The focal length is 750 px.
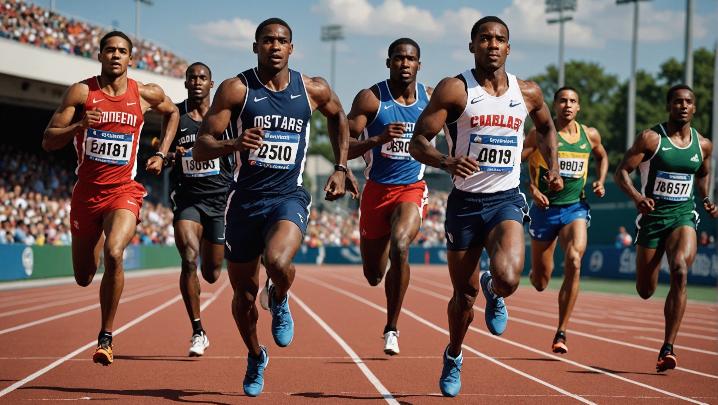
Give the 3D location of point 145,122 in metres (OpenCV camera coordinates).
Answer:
(-9.94, -3.75, 35.16)

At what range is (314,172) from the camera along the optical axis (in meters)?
76.9

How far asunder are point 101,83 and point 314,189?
60566 millimetres

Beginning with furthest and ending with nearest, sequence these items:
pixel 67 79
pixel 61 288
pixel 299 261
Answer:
pixel 299 261, pixel 67 79, pixel 61 288

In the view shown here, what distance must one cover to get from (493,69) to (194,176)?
3.67 meters

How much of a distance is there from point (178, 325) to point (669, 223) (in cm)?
670

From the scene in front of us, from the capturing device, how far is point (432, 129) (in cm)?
512

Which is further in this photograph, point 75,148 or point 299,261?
point 299,261

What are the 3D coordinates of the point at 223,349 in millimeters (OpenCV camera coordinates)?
(-1437, 1556, 7980)

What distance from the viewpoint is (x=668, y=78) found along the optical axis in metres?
60.0

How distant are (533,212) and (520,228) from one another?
352cm

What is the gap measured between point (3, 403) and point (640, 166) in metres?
5.97

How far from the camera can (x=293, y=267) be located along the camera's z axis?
5.61 m

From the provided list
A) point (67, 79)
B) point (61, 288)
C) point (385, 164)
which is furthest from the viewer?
point (67, 79)

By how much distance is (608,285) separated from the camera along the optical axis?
2161 cm

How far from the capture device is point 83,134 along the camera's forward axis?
629 centimetres

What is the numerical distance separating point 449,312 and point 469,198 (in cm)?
86

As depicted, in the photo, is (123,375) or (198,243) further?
(198,243)

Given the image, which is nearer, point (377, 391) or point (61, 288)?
point (377, 391)

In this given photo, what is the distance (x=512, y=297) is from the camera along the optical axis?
17.3 metres

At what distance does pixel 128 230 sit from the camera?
242 inches

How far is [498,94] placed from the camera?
524 cm

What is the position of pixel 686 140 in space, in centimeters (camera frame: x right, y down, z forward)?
(317, -60, 730)
